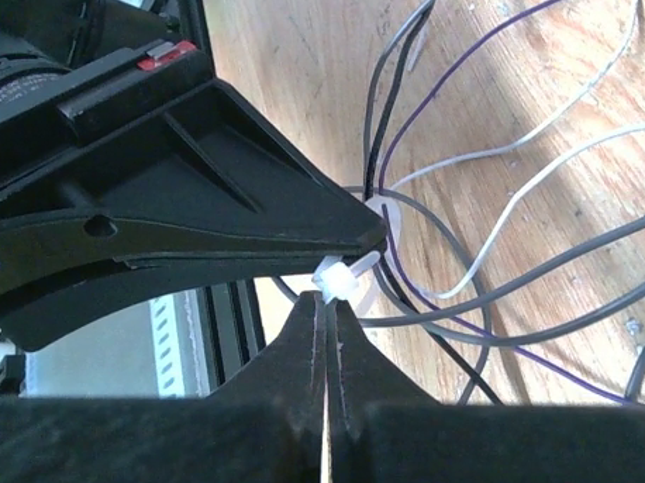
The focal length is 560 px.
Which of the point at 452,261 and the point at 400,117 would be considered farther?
the point at 400,117

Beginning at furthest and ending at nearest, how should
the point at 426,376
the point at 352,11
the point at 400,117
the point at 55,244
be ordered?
1. the point at 352,11
2. the point at 400,117
3. the point at 426,376
4. the point at 55,244

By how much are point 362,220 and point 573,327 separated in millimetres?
68

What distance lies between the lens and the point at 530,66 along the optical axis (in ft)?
0.661

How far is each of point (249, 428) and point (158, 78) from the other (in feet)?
0.540

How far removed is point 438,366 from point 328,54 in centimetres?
17.7

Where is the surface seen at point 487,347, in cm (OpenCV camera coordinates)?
(6.1, 3.9, 20.1)

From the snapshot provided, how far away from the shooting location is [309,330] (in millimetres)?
112

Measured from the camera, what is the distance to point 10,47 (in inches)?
8.84

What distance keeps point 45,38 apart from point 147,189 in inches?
10.65

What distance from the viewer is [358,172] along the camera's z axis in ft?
0.880

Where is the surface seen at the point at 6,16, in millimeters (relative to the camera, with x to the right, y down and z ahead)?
(-148, -106, 262)

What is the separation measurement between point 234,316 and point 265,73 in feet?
0.499

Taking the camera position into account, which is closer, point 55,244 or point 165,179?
point 55,244

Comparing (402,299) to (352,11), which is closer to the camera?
(402,299)

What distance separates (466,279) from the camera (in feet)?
0.694

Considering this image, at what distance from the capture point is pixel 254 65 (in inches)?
14.25

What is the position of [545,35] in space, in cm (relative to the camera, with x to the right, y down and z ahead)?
(8.1, -7.5, 19.8)

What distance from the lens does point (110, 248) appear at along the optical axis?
0.542 ft

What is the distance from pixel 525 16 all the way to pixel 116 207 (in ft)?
0.531

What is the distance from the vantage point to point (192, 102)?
0.609 feet

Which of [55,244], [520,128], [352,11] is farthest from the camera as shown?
[352,11]

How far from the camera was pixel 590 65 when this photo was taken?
183mm
